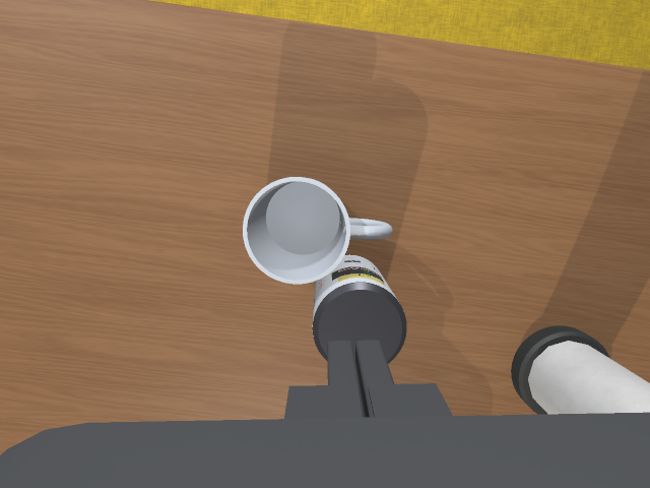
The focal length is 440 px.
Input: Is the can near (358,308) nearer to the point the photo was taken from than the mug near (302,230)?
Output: Yes
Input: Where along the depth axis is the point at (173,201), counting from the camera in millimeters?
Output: 412 mm
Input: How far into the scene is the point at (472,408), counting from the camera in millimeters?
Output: 443 mm
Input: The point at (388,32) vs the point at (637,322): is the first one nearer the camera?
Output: No
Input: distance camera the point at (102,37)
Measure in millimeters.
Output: 391 mm
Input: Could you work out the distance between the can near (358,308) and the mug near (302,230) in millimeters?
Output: 132 mm
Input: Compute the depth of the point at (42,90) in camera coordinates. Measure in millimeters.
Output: 397 mm
